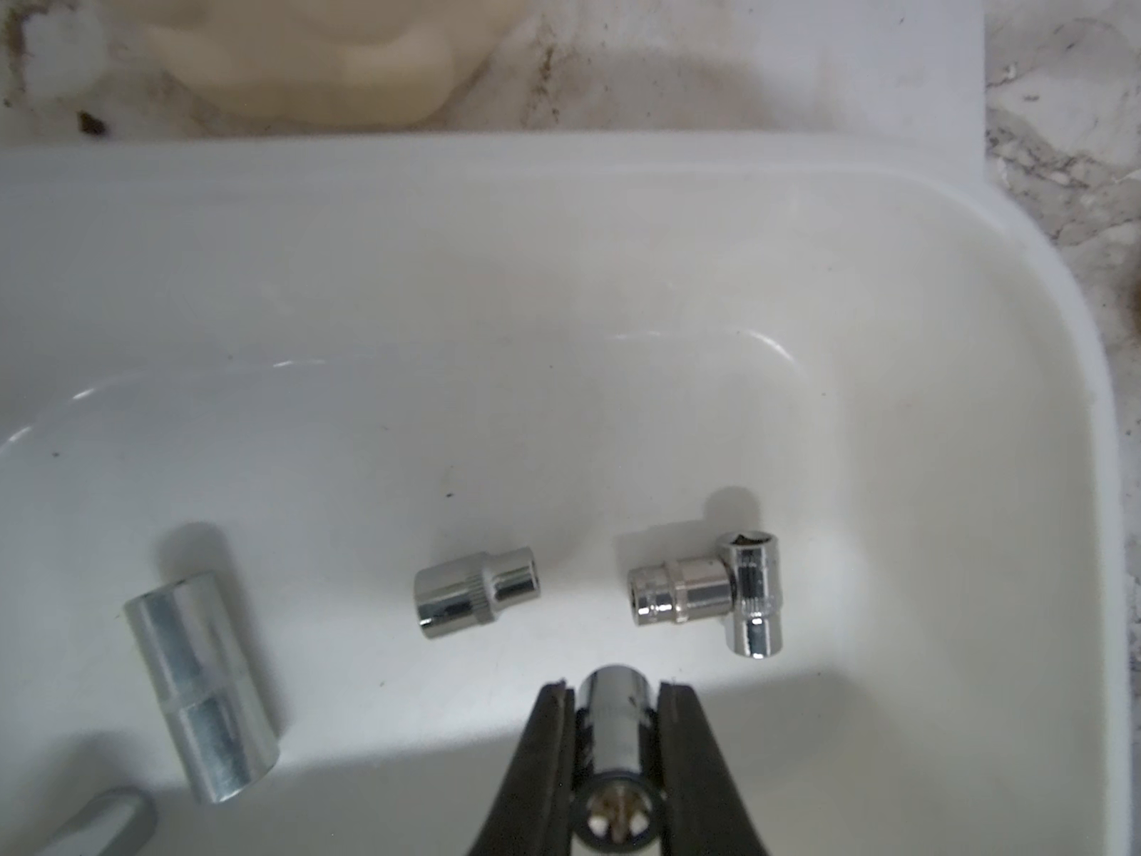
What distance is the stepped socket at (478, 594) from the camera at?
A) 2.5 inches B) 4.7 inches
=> B)
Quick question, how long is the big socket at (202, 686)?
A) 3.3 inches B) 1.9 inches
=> B)
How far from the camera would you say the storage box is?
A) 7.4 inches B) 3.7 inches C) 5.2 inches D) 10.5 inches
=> C)
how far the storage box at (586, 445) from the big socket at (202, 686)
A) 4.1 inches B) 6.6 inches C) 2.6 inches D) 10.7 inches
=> A)
